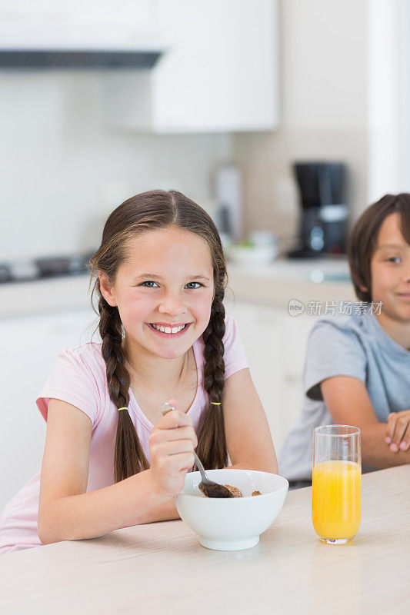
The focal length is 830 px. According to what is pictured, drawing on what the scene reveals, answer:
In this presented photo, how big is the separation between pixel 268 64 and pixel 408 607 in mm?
3035

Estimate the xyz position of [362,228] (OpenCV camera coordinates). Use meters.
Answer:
(0.33, -0.17, 1.73)

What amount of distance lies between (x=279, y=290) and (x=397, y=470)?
5.60ft

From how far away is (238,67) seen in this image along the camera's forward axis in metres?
3.49

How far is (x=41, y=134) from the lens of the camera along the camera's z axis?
11.2ft

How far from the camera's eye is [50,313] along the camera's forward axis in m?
2.98

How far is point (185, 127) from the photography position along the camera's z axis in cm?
340

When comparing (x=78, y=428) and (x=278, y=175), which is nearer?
(x=78, y=428)

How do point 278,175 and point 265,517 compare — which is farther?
point 278,175

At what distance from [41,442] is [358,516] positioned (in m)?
2.02

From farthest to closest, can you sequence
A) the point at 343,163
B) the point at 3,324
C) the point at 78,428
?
the point at 343,163, the point at 3,324, the point at 78,428

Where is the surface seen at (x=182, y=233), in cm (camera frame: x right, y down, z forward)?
(-3, -11, 128)

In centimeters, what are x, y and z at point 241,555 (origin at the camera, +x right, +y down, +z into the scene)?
(4, 30, 100)

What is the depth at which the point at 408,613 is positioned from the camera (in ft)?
2.77

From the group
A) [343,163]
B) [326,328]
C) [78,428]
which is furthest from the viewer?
[343,163]

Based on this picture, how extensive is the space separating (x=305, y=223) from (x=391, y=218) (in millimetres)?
1751

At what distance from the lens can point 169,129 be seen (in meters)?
3.39

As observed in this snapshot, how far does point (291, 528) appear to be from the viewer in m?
1.09

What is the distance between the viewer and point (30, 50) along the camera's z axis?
307 cm

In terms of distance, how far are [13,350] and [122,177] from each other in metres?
1.11

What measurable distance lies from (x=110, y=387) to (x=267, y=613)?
0.55m

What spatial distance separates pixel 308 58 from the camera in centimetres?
346

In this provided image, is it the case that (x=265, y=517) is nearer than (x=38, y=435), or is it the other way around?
(x=265, y=517)
